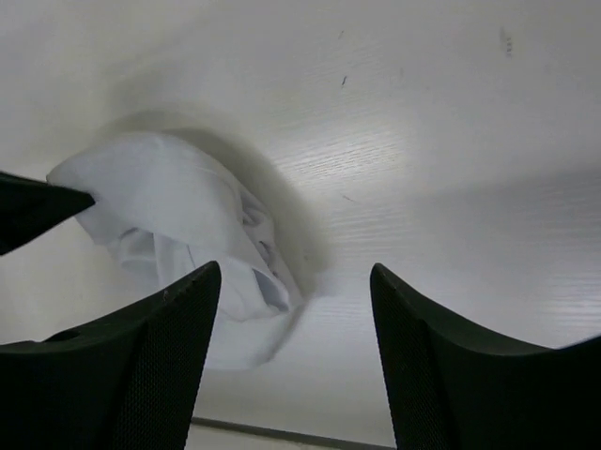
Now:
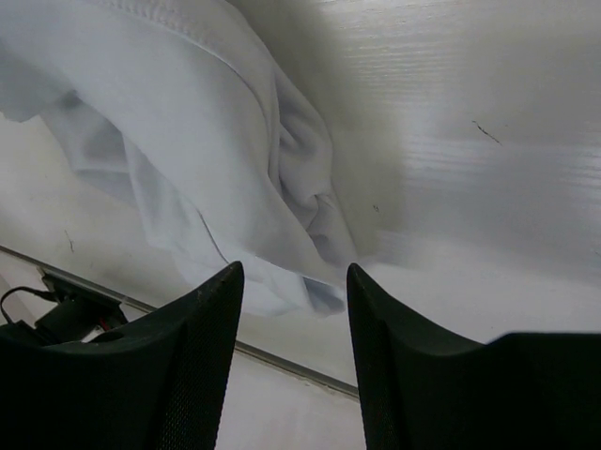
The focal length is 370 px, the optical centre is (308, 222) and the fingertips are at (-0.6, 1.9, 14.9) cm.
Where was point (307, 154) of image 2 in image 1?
[258, 224]
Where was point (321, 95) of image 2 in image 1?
[267, 194]
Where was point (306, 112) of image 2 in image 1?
[257, 205]
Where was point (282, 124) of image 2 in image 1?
[246, 211]
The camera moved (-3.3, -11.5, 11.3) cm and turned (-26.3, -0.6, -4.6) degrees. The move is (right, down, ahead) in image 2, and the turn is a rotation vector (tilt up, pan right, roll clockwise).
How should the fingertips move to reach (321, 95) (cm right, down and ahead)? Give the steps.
Match in image 1: (267, 194)
Lens distortion: small
Without the rotation = (267, 194) rotated by (26.3, 0.6, 4.6) degrees = (275, -1)
Parallax in y = -1 - 95 = -96 px
Pixels from centre = -1 - 222 = -223 px
Depth = (focal length * move down - pixels from centre * move ahead) / parallax = (370 * (-11.5) - (-223) * 11.3) / (-96) = (-4255 - (-2519.9)) / (-96) = -1735.1 / (-96) = 18.1 cm
Right of the camera = (x - centre x) * depth / focal length = (321 - 308) * 18.1 / 370 = 0.6 cm
Down from the camera = (y - centre y) * depth / focal length = (95 - 222) * 18.1 / 370 = -6.2 cm
Offset = (right, down, depth) - fingertips = (0.6, -6.2, 18.1) - (-0.6, 1.9, 14.9) = (1.2, -8.1, 3.2) cm
Would closing now pinch that exact spot? no
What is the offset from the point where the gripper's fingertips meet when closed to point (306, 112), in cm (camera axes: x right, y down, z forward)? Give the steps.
Match in image 1: (257, 205)
Lens distortion: small
Without the rotation = (257, 205) rotated by (26.3, 0.6, 4.6) degrees = (263, 13)
Parallax in y = 13 - 112 = -99 px
Pixels from centre = 13 - 222 = -209 px
Depth = (focal length * move down - pixels from centre * move ahead) / parallax = (370 * (-11.5) - (-209) * 11.3) / (-99) = (-4255 - (-2361.7)) / (-99) = -1893.3 / (-99) = 19.1 cm
Right of the camera = (x - centre x) * depth / focal length = (306 - 308) * 19.1 / 370 = -0.1 cm
Down from the camera = (y - centre y) * depth / focal length = (112 - 222) * 19.1 / 370 = -5.7 cm
Offset = (right, down, depth) - fingertips = (-0.1, -5.7, 19.1) - (-0.6, 1.9, 14.9) = (0.5, -7.6, 4.2) cm
Would closing now pinch that exact spot? no
